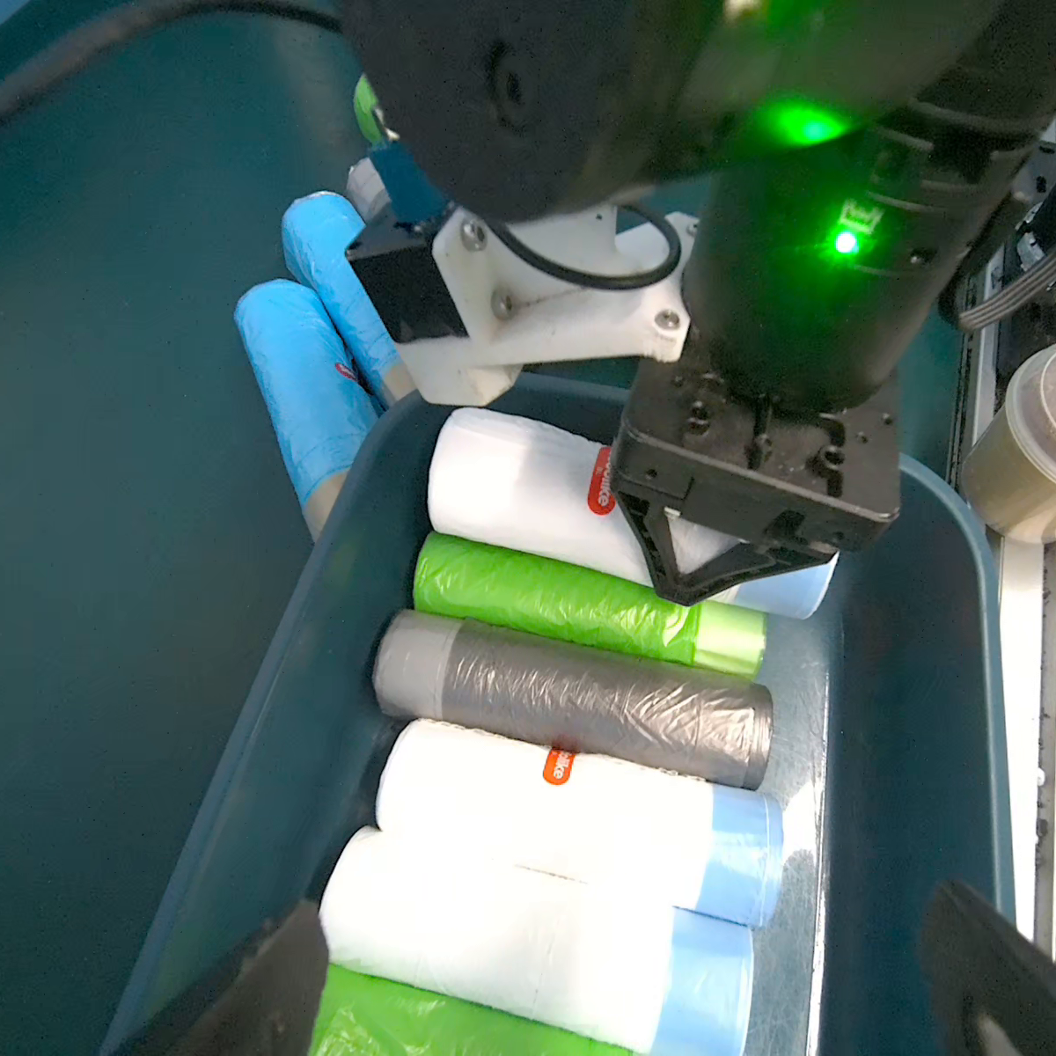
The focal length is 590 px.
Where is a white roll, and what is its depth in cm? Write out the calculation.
Pixel: (634, 973)
Edges: (326, 891), (748, 1005)
Size in the image = √((748 - 326)² + (1005 - 891)²) = 437 px
Actual size ≈ 14.5 cm
Depth = focal length × actual size / size in the image = 590 × 14.5 / 437 = 19.6 cm
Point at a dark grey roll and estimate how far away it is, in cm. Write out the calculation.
Pixel: (480, 676)
Edges: (378, 656), (770, 738)
Size in the image = √((770 - 378)² + (738 - 656)²) = 400 px
Actual size ≈ 15.5 cm
Depth = focal length × actual size / size in the image = 590 × 15.5 / 400 = 22.9 cm
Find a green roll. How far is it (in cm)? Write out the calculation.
Pixel: (475, 581)
Edges: (416, 569), (765, 642)
Size in the image = √((765 - 416)² + (642 - 569)²) = 357 px
Actual size ≈ 14.7 cm
Depth = focal length × actual size / size in the image = 590 × 14.7 / 357 = 24.3 cm
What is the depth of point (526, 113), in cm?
6.0
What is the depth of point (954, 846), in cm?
20.3
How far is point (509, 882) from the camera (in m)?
0.204
